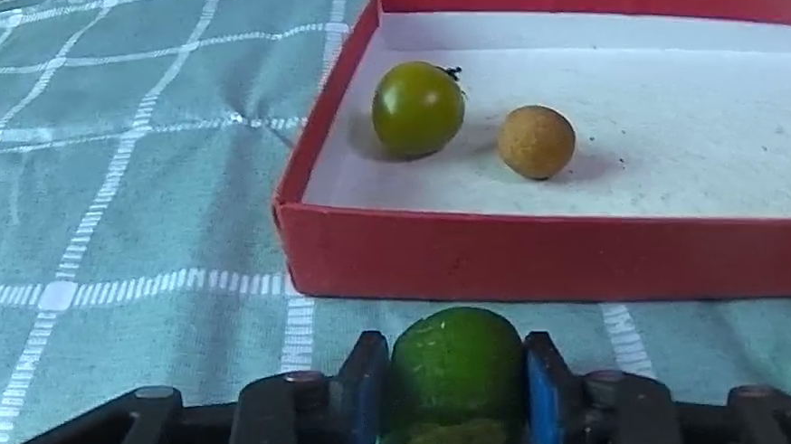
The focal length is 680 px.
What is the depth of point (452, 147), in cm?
25.9
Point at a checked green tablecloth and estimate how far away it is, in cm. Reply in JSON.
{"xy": [23, 152], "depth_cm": 27.2}
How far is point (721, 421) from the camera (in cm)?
9.1
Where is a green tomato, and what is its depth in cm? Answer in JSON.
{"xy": [415, 110], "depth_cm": 24.0}
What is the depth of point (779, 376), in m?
0.16
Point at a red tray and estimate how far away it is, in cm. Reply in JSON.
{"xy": [658, 248], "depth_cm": 17.8}
